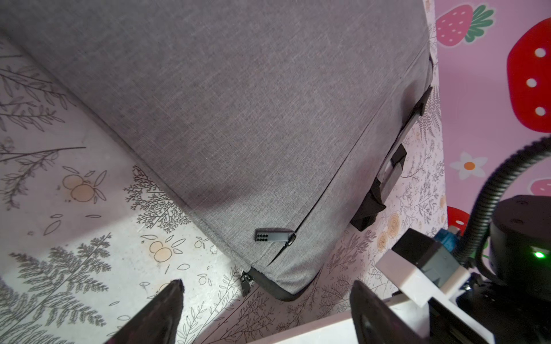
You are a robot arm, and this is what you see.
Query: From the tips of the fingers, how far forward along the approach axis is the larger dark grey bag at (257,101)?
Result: 7.2 cm
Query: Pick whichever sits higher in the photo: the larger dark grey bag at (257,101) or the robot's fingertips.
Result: the larger dark grey bag at (257,101)
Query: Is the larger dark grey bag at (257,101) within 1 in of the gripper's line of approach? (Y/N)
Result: N
